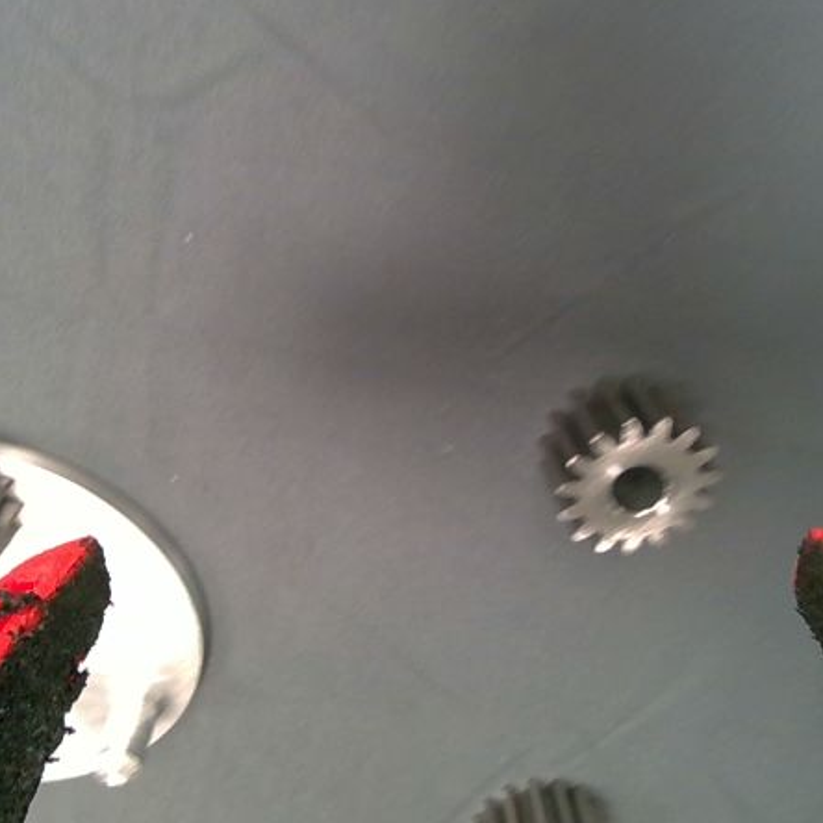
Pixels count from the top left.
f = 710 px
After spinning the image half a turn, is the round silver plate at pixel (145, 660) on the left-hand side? no
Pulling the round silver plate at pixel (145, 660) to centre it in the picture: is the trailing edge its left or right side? left
